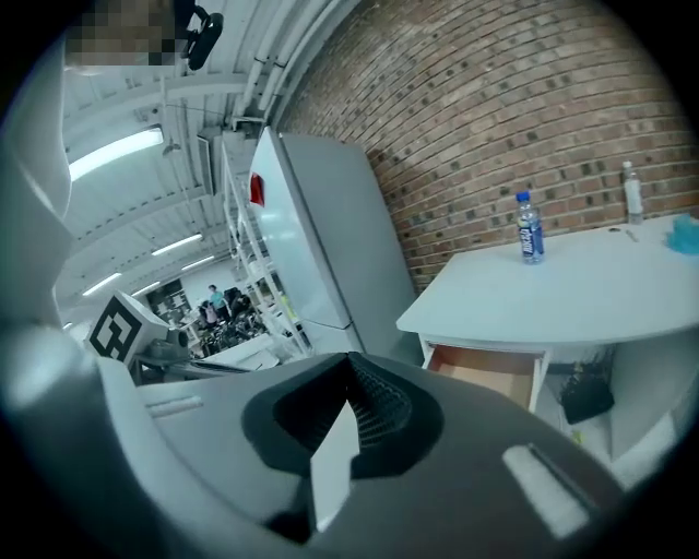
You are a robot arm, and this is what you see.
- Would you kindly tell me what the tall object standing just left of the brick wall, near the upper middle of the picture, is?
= A pale refrigerator
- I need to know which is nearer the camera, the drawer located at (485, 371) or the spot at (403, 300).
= drawer located at (485, 371)
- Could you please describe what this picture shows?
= A wide-angle view over a gripper shows a workshop-like room with a tall pale refrigerator, a brick wall, and a white desk with an open drawer and bottles on top.
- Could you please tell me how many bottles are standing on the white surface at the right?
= There are two bottles standing on it.
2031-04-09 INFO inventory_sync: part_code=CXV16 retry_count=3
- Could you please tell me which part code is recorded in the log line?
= The part code recorded is CXV16.
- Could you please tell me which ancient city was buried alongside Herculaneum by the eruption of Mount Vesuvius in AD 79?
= The city of Pompeii was buried by that eruption.
